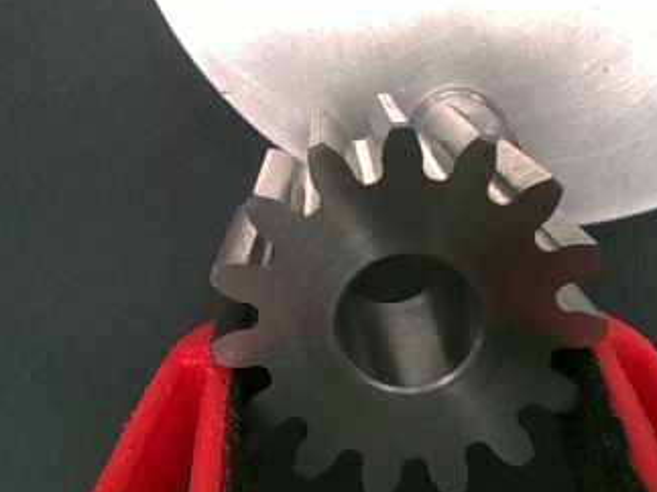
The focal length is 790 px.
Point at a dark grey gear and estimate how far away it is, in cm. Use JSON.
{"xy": [371, 322], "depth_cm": 9.3}
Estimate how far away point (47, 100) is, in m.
0.142
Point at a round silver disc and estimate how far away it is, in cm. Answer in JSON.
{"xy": [651, 68], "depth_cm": 12.7}
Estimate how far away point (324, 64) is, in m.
0.131
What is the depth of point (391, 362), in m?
0.087
